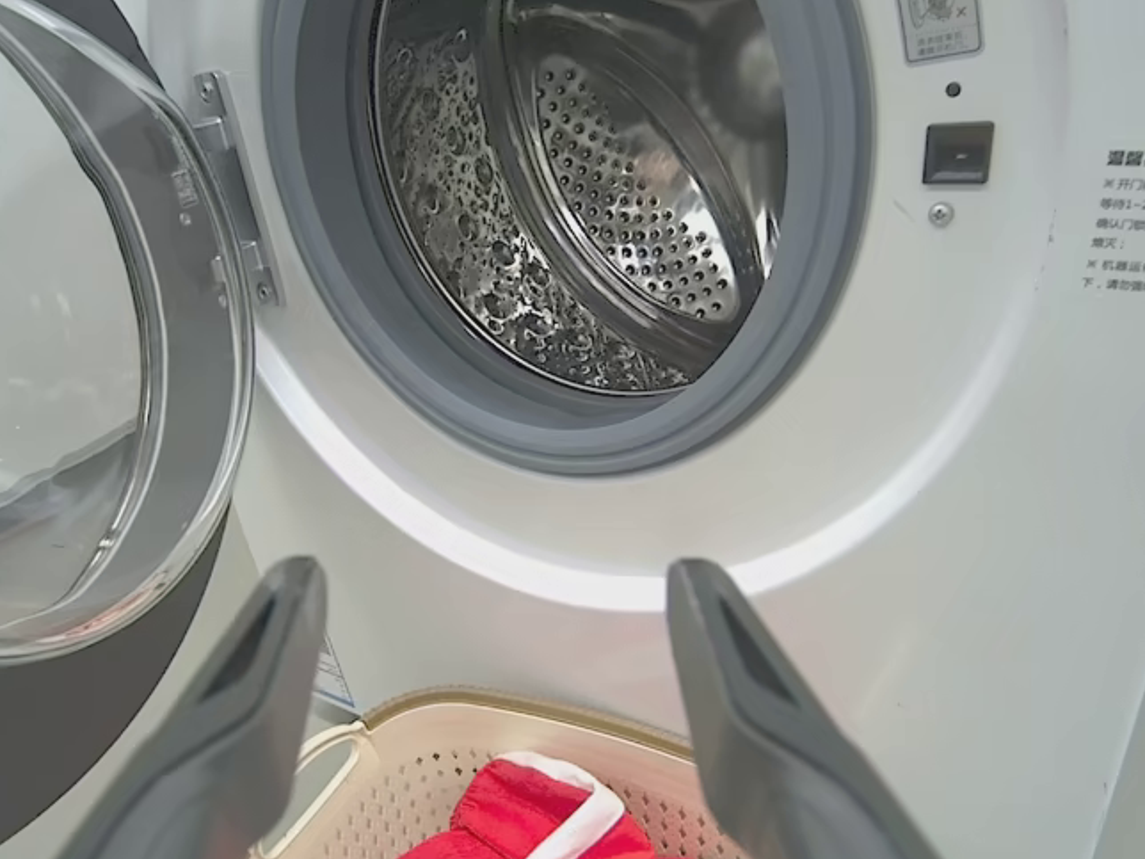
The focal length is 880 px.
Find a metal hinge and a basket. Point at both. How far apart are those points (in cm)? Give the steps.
Metal hinge: at (214, 107), depth ≈ 45.2 cm
Basket: at (418, 747), depth ≈ 58.3 cm
Offset across the image ≈ 38.1 cm
Depth offset = 58.3 - 45.2 = 13.1 cm
Total distance = √(offset across the image² + depth offset²) = √(38.1² + 13.1²) = 40.3 cm
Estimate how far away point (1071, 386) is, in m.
0.293
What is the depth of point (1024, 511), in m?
0.323
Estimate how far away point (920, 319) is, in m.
0.327
